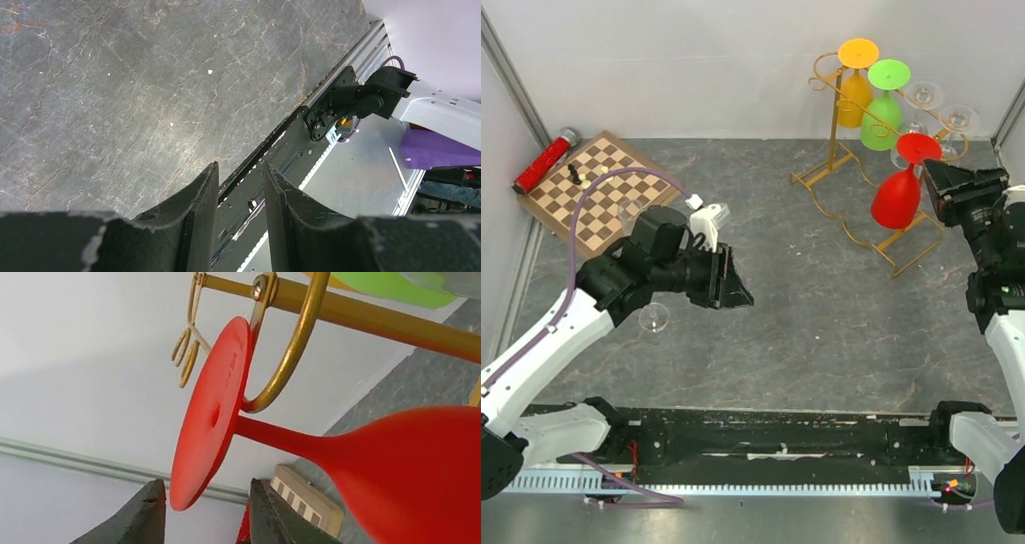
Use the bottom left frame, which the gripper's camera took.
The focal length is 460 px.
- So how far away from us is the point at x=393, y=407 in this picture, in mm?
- Depth: 667 millimeters.
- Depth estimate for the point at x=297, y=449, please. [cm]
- I'd say 17.9 centimeters.
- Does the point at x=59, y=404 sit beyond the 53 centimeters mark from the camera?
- yes
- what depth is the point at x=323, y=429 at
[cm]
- The depth is 86.5 centimeters.
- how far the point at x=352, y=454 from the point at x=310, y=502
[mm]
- Somewhere around 628 millimeters.
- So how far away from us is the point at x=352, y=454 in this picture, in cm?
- Looks like 18.0 centimeters.
